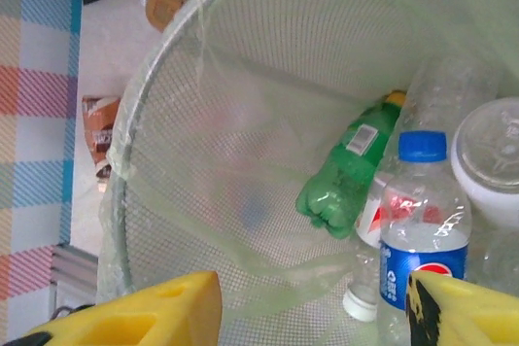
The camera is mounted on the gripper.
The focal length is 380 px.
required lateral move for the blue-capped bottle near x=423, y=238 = Right.
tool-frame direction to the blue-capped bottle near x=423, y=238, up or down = Down.
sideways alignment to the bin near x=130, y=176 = Left by 10.3 centimetres.
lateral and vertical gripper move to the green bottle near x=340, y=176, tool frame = Right by 2.9 centimetres, down by 10.7 centimetres.
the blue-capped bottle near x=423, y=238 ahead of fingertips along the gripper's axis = 11.8 centimetres.
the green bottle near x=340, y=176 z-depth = 35.2 centimetres.
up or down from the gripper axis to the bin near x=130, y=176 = Down.
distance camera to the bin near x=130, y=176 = 21.8 centimetres.
